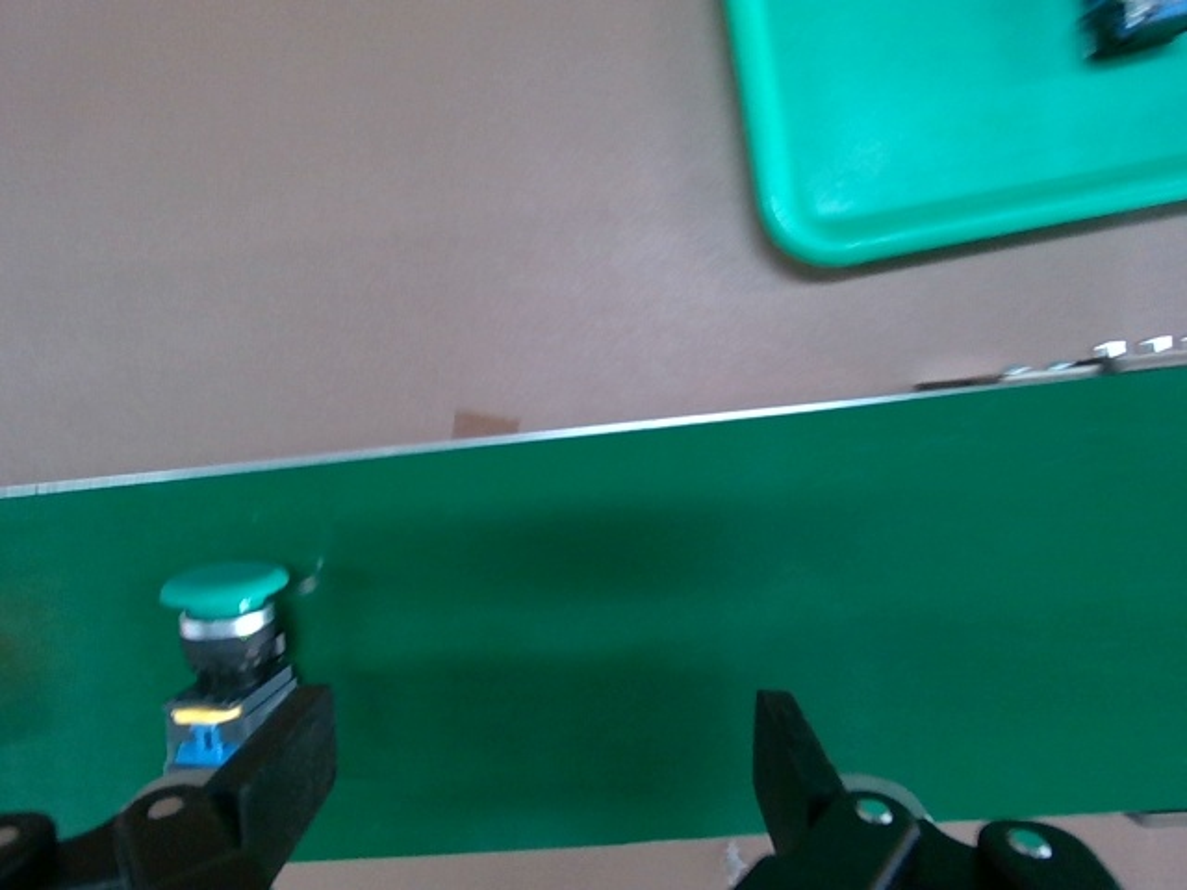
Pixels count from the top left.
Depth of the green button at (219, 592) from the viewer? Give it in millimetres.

Maybe 233 millimetres.

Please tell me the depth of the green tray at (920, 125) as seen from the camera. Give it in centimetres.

The depth is 29.5 centimetres.

